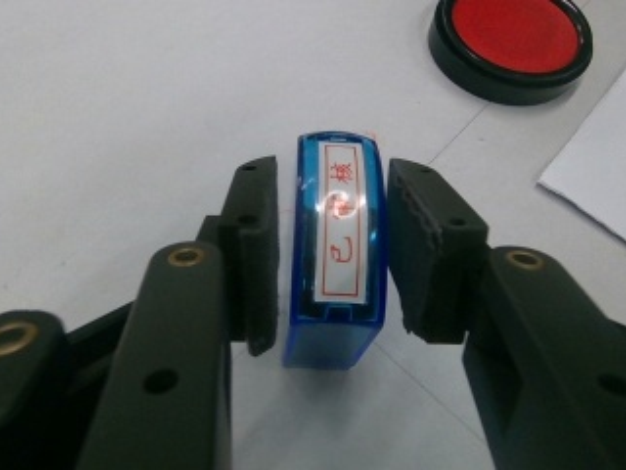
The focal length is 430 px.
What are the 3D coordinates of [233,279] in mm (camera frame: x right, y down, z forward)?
(-16, 9, 84)

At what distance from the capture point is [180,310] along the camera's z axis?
0.062m

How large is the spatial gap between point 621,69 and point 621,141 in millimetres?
45

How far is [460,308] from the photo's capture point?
0.086 metres

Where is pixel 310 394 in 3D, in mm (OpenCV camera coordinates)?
(-1, 48, 127)

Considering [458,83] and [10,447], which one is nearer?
[10,447]

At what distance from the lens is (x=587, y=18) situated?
0.690ft

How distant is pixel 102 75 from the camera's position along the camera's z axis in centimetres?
17.4

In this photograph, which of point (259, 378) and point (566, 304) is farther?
point (259, 378)

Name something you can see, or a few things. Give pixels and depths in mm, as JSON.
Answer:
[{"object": "blue stamp", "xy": [337, 243], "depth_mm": 95}]

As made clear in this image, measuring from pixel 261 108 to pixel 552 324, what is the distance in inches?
5.50

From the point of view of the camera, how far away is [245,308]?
0.086 metres

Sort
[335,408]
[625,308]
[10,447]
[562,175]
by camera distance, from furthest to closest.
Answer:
[562,175] → [625,308] → [335,408] → [10,447]

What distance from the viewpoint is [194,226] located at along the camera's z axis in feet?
0.486

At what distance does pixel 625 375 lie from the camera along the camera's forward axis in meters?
0.053

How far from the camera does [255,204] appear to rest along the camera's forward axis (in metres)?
0.089

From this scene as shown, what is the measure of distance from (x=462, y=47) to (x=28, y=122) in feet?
0.580

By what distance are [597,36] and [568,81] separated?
5.3 cm
